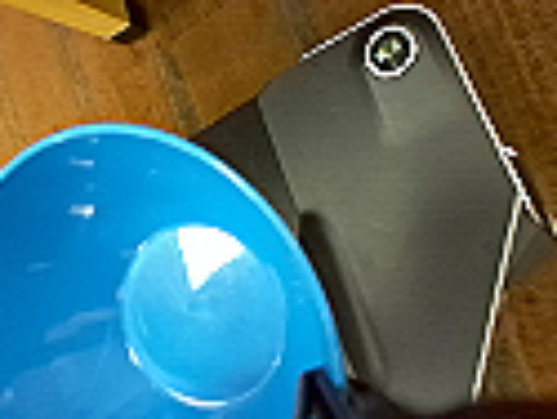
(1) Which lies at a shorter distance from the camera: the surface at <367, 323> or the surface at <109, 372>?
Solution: The surface at <109, 372> sits closer.
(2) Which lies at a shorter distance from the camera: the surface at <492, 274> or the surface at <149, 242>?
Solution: The surface at <149, 242> sits closer.
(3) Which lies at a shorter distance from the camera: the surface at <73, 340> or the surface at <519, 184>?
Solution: The surface at <73, 340> sits closer.
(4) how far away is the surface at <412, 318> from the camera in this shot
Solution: Close to 44.0 centimetres.
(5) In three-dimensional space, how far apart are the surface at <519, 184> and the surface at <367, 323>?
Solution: Best guess: 21.2 centimetres.
